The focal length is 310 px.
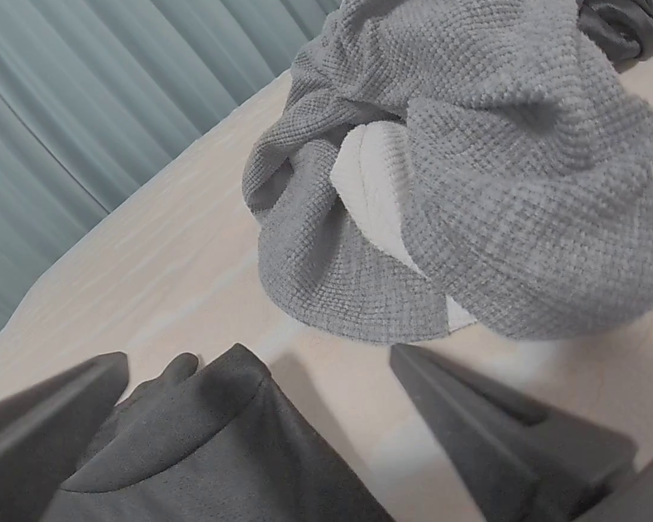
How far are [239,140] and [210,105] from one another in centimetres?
75.2

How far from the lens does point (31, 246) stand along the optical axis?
114.3cm

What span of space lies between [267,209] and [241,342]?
0.328ft

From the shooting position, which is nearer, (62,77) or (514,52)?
(514,52)

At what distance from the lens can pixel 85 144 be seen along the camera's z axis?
985 millimetres

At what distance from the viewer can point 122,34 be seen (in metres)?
0.806

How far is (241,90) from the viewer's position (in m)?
1.082

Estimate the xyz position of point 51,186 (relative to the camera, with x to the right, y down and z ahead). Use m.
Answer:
(-1.249, -0.295, 1.024)

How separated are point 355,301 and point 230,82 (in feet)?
4.031

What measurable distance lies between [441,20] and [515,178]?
0.065 metres

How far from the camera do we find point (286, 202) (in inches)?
6.83

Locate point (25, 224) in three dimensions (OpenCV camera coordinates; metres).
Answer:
(-1.483, -0.112, 1.074)

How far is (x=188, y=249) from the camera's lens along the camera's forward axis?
0.960 ft

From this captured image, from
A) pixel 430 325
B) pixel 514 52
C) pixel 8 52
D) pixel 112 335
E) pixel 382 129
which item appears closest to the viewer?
pixel 514 52

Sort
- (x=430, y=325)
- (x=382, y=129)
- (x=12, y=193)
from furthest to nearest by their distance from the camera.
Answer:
(x=12, y=193) > (x=382, y=129) > (x=430, y=325)

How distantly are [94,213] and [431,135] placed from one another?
153.6cm

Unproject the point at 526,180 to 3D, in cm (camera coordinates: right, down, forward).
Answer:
(5.3, -1.9, 7.5)

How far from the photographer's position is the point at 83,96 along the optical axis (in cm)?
87.9

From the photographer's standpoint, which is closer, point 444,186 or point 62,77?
point 444,186

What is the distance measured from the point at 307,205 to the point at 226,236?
0.434ft

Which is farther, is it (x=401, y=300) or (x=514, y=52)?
(x=401, y=300)

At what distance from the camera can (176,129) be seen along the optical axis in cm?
107.9

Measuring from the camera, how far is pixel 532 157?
0.076 meters
